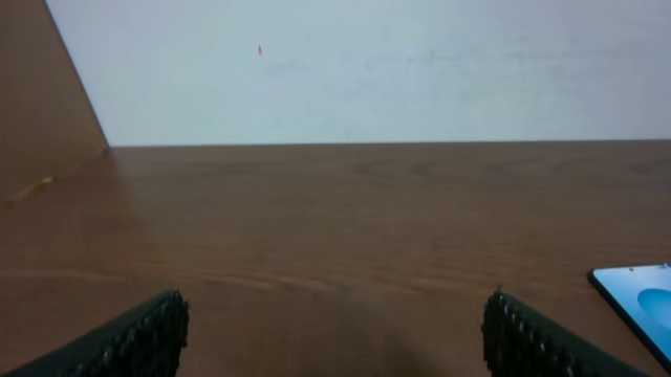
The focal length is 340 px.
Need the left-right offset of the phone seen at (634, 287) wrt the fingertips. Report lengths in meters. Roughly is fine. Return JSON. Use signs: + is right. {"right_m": 0.26}
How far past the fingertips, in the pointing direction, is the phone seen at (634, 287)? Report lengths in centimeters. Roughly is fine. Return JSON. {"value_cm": 15}
